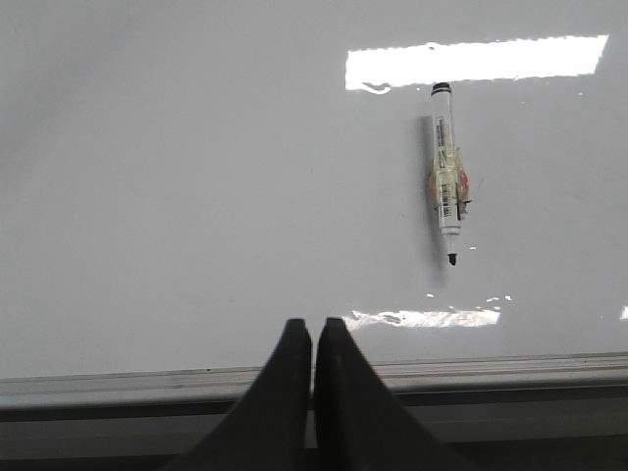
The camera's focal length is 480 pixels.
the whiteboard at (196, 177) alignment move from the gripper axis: left 8.6 cm; down 3.0 cm
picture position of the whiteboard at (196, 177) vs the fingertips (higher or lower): higher
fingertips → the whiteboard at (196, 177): 27.5 cm
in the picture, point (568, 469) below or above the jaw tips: below
